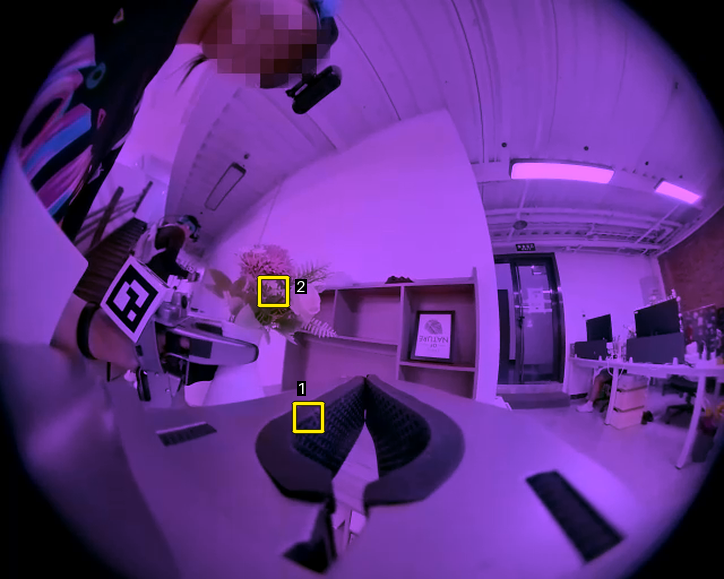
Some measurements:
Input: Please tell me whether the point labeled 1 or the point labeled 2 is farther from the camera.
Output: the point labeled 2
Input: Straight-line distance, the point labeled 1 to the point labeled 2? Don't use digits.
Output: one hundred sixty-six millimetres
